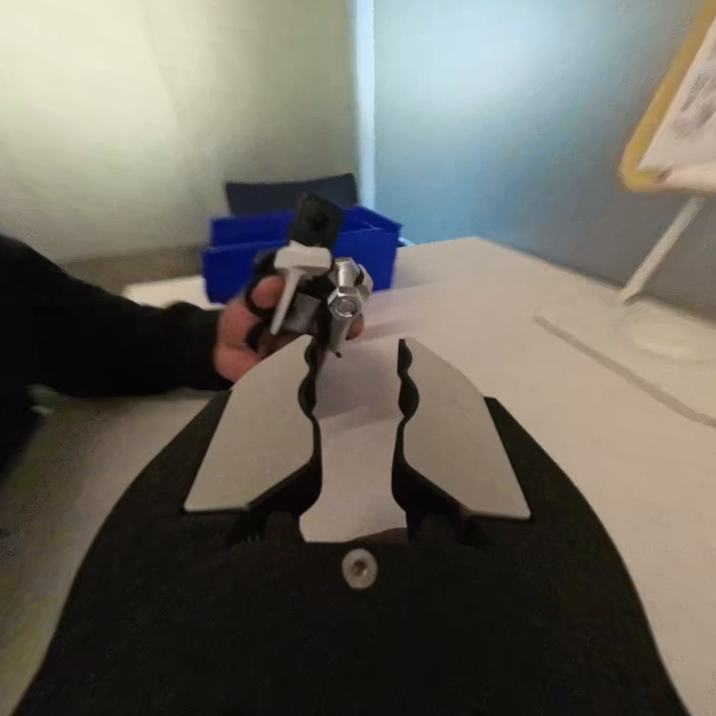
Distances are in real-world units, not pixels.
How much is the distance from the point at (442,277) to the point at (455,422)? Answer in a sentence.
Between the point at (442,277) and the point at (455,422), the distance is 19.7 inches.
How far away from the viewer does the point at (28,640) sit? Answer in a sentence.
Seen from the camera, the point at (28,640) lies at a depth of 6.1 inches.
distance from camera to the point at (442,277)? Answer in a sentence.
The z-distance from the camera to the point at (442,277) is 21.2 inches.
